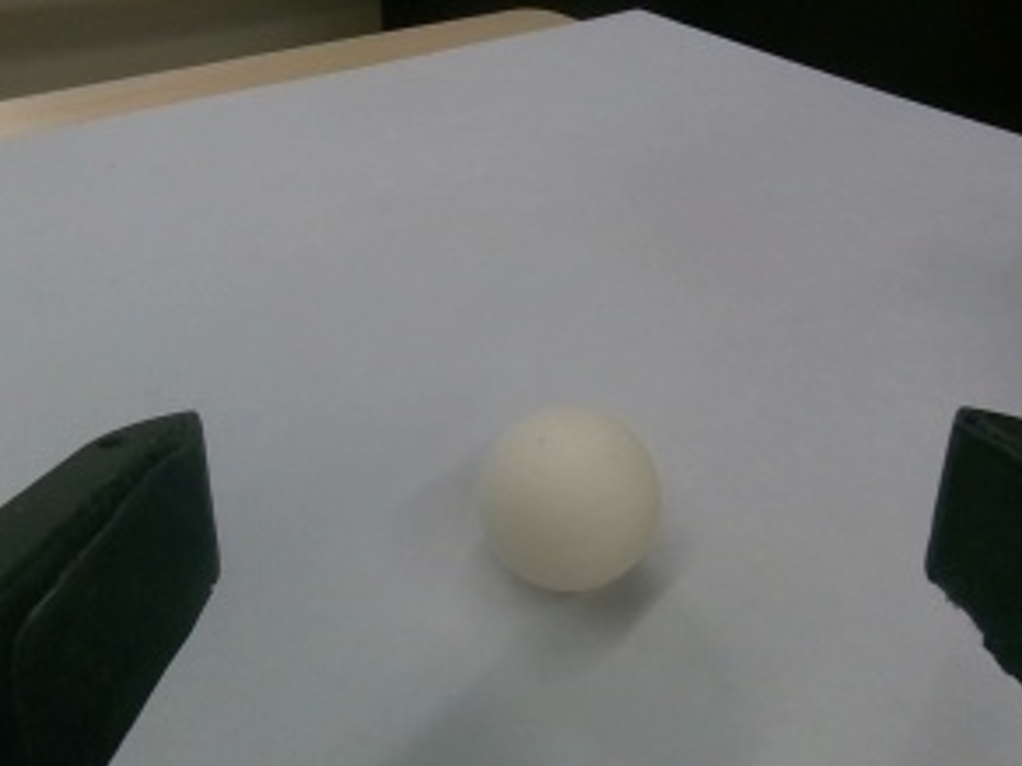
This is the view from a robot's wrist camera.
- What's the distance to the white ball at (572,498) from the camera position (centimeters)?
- 15.2 cm
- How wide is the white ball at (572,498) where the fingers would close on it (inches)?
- 1.5 in
